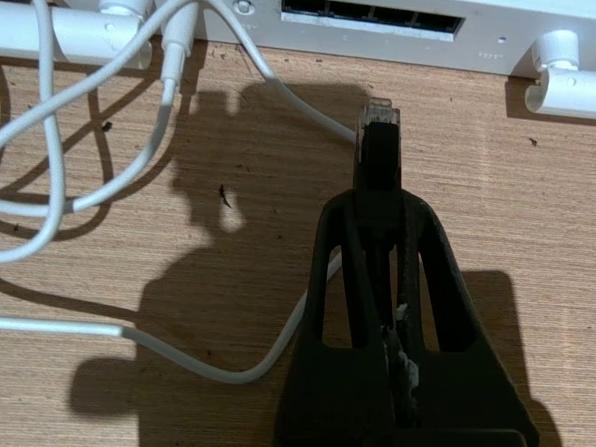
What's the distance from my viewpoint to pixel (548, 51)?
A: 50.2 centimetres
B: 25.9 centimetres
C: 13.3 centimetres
C
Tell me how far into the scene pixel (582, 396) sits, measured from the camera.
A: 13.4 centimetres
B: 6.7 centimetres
A
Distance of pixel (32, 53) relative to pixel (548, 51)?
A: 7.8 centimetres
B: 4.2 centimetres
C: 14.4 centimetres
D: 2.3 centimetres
C
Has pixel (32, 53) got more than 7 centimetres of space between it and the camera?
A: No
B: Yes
B
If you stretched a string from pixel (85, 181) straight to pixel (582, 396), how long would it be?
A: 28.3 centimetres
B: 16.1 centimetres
B
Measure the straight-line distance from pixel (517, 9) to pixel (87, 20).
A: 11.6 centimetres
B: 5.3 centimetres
A
